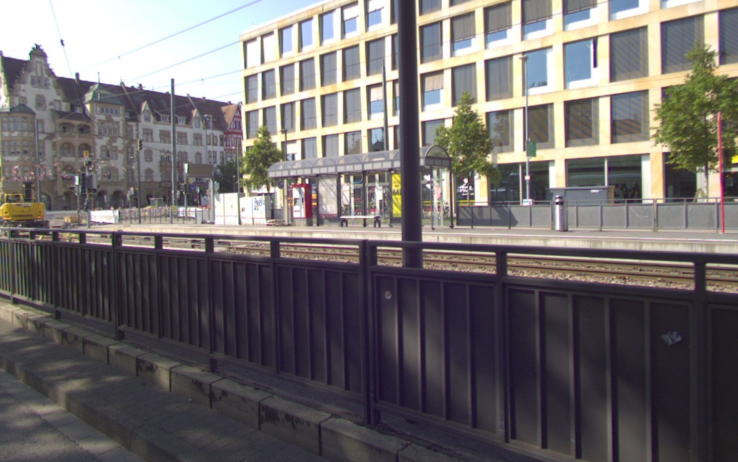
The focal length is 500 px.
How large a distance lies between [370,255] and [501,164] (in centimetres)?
2487

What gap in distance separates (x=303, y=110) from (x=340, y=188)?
28174 millimetres

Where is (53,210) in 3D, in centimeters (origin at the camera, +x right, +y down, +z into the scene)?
(-4848, -307, 7360)

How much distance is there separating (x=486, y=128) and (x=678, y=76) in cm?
1094

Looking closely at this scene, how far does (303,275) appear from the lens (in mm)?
7195

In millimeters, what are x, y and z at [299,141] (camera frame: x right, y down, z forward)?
(-6799, -8464, 48451)

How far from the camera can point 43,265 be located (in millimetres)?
5315

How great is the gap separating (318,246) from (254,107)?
39.4 m

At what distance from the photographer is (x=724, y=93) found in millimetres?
22558

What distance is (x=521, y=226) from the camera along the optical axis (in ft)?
57.4

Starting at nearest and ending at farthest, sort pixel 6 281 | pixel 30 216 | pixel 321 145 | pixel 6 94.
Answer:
pixel 6 281 → pixel 30 216 → pixel 321 145 → pixel 6 94

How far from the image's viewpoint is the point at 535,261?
39.6 feet

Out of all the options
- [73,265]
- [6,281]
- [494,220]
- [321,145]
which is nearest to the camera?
[73,265]

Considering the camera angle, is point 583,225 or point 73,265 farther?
point 583,225

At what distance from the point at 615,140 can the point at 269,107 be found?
106 feet

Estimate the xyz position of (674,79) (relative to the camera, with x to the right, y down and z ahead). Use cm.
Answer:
(1753, -852, 3004)

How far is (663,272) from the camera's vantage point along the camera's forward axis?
367 inches

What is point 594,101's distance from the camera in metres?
32.9

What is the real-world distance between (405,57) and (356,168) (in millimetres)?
16737

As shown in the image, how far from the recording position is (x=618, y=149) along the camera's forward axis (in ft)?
105

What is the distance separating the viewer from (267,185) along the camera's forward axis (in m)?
42.5

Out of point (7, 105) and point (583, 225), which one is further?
point (7, 105)

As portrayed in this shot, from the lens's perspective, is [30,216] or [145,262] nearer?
[145,262]
